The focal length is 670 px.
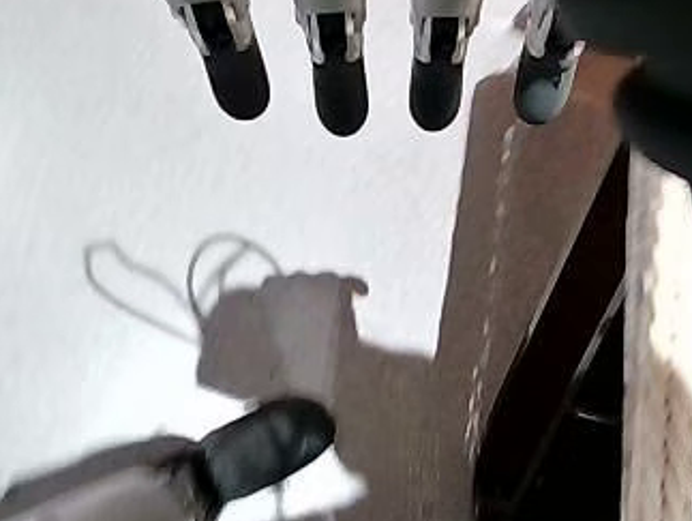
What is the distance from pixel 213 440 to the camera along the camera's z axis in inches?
20.89

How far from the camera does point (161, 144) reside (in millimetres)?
591

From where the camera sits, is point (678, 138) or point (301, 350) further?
point (301, 350)

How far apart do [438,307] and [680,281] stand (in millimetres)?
379

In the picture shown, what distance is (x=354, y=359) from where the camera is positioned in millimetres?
584

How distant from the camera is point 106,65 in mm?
595

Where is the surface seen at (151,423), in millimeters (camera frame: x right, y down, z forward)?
(-163, 137, 555)

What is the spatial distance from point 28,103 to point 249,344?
27.5 centimetres

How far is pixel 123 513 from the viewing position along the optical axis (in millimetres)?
326

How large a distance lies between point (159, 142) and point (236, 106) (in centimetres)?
44.5

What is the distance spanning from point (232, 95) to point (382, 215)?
44.3 cm

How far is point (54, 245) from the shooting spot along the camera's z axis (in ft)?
1.856

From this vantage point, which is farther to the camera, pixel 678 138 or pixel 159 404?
pixel 159 404

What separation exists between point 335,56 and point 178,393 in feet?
1.456

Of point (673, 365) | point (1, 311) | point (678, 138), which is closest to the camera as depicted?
point (678, 138)

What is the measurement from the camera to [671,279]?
22.3cm

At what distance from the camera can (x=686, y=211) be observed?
225mm

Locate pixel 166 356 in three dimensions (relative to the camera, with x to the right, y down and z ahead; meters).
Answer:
(-0.152, 0.082, 0.565)

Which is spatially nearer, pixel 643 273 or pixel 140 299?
pixel 643 273

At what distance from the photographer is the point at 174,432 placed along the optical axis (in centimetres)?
55.6

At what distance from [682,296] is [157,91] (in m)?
0.493

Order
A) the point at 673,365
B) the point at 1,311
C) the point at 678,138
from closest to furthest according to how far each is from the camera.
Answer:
1. the point at 678,138
2. the point at 673,365
3. the point at 1,311

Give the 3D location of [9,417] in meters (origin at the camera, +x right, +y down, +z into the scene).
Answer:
(-0.271, 0.127, 0.538)
